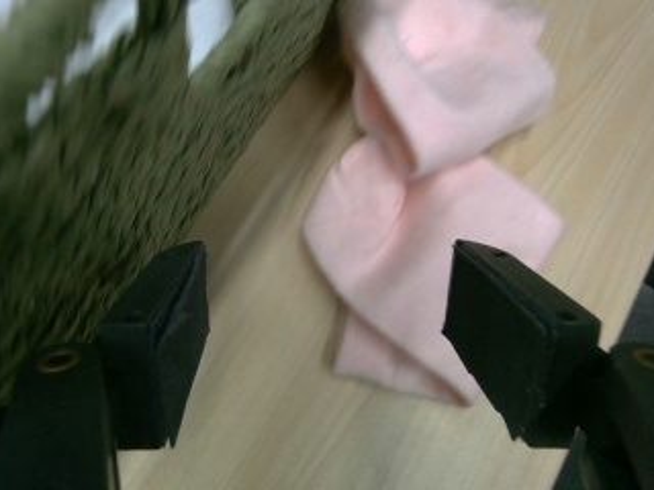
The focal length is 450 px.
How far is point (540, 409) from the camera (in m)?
0.07
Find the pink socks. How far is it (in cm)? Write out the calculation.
Location: (426, 205)
Opposite edges: (326, 177), (558, 217)
Apparent size = √((558 - 326)² + (217 - 177)²) = 235 px
Physical size ≈ 9.0 cm
Depth = focal length × physical size / apparent size = 450 × 9.0 / 235 = 17.2 cm
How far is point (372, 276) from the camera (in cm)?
15.9
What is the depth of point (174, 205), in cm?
13.4
